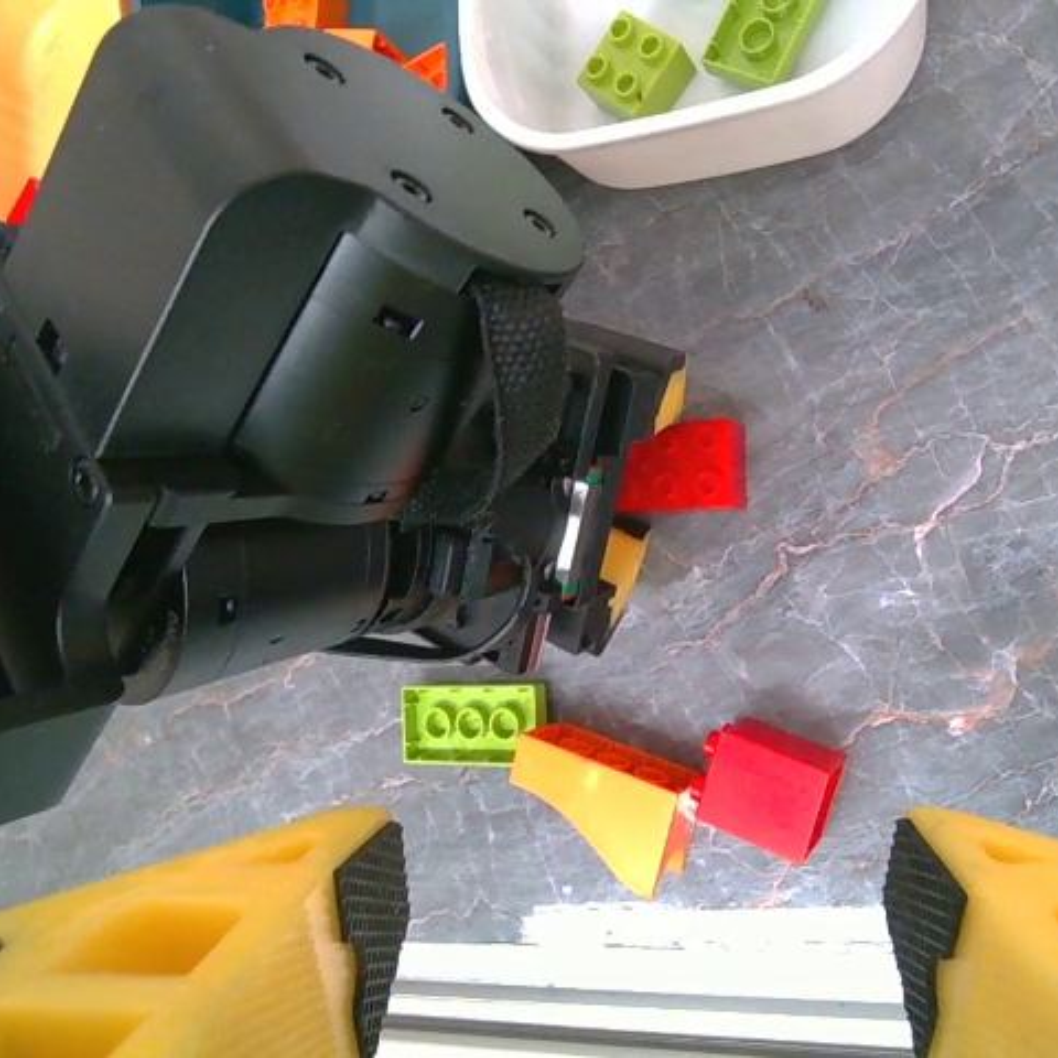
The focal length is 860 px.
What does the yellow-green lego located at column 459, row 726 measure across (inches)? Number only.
1.2

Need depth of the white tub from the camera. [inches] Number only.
13.1

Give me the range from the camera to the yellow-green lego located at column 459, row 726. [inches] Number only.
13.7

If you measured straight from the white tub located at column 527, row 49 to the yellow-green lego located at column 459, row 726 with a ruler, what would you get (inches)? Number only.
10.6

